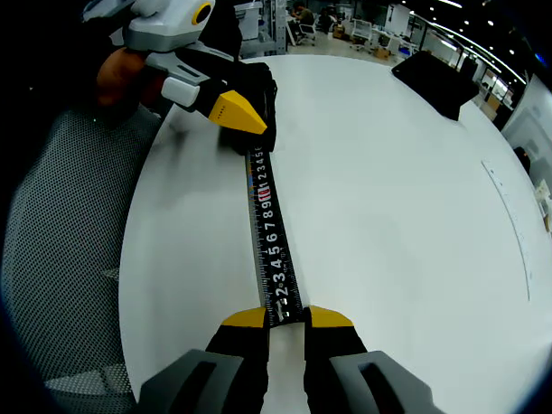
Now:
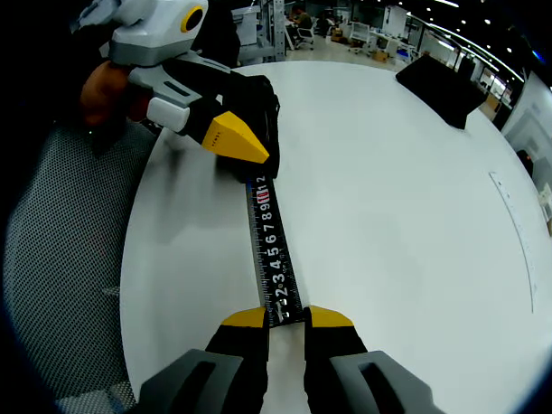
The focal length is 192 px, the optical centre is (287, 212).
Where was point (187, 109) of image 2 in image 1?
[197, 87]
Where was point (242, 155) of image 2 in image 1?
[244, 126]
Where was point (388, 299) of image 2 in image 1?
[380, 267]
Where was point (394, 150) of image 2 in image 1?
[386, 135]
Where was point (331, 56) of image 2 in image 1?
[332, 52]
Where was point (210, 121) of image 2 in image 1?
[217, 97]
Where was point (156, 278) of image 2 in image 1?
[157, 246]
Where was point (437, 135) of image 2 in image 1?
[431, 125]
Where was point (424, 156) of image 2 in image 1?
[416, 142]
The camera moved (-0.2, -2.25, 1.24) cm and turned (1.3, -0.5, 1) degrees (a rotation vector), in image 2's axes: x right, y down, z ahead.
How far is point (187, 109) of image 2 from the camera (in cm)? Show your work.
In image 1: (197, 87)
Lens distortion: too large to triangulate
Depth by eye ≈ 11.0 cm
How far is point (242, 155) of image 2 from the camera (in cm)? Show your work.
In image 1: (244, 126)
Lens distortion: too large to triangulate
Depth by eye ≈ 13.8 cm
